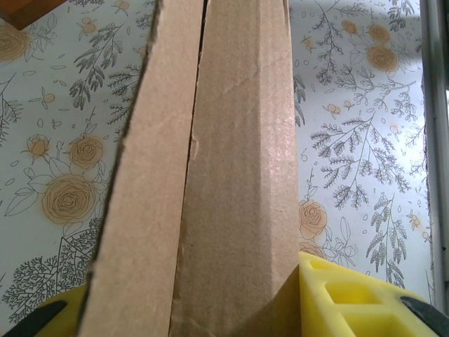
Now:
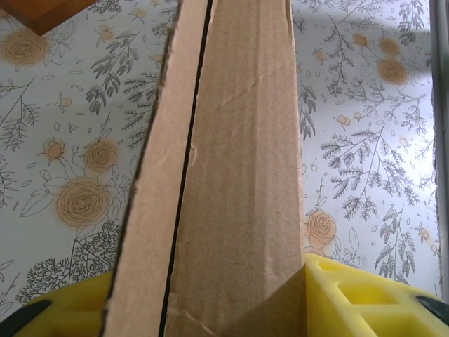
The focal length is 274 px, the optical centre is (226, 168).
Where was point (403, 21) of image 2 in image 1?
[393, 7]
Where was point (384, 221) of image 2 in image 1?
[375, 209]
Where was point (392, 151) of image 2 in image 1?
[383, 139]
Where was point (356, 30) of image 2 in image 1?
[345, 17]
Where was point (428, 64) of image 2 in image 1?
[418, 50]
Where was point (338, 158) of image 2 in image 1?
[328, 147]
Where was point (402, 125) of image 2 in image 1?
[392, 112]
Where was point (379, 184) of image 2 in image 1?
[369, 173]
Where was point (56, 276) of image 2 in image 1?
[43, 274]
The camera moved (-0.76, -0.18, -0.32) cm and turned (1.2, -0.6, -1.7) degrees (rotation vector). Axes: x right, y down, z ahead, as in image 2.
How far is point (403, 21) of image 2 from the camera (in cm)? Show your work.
Match in image 1: (393, 7)
Lens distortion: small
Corrected for the turn = (393, 7) rotated by (-1.2, 0.6, 1.7) degrees = (400, 19)
Parallax in x = 400 - 403 = -3 px, too small to triangulate
Estimated depth ≈ 36.6 cm
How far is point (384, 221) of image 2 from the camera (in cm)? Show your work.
Match in image 1: (375, 209)
Lens distortion: small
Corrected for the turn = (375, 209) rotated by (-1.2, 0.6, 1.7) degrees = (378, 220)
Parallax in x = 378 - 384 = -6 px, too small to triangulate
Estimated depth ≈ 24.8 cm
